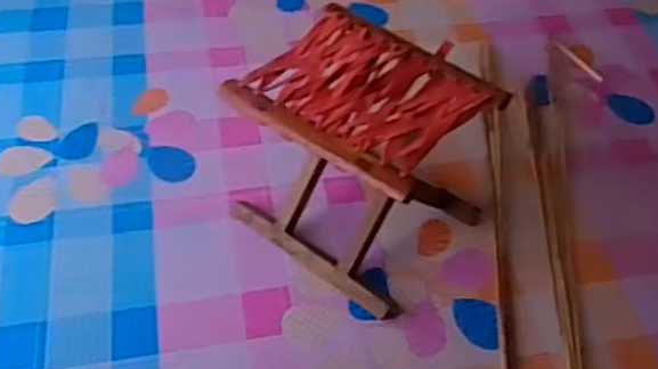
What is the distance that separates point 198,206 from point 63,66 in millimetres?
426

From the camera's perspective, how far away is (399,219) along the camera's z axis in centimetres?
107.5

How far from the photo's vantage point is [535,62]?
1336 millimetres

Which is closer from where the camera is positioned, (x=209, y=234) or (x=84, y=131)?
(x=209, y=234)

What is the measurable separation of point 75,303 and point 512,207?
643 millimetres

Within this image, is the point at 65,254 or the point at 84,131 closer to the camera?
the point at 65,254

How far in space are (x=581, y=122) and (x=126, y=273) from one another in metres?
0.764

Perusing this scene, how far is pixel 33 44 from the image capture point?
1.319 m

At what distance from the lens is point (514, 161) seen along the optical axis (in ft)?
3.744

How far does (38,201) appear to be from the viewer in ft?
3.559

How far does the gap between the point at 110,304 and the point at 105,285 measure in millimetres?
32

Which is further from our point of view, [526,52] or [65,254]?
[526,52]

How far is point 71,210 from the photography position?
1.076m

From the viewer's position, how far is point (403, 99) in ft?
2.892

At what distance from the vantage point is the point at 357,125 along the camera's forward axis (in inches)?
33.59

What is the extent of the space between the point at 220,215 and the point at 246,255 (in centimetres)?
8.1

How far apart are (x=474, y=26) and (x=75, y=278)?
2.838 feet

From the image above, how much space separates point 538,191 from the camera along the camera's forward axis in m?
1.104

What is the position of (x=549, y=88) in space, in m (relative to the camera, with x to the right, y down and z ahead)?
(0.385, -0.168, 1.259)

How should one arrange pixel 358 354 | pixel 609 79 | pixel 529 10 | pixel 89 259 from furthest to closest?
pixel 529 10
pixel 609 79
pixel 89 259
pixel 358 354

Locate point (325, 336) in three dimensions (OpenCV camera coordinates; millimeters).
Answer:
(-4, 201, 936)

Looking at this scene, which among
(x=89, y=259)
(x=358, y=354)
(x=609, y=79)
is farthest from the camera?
(x=609, y=79)

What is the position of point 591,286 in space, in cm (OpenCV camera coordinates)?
(36.2, 14.1, 97.6)
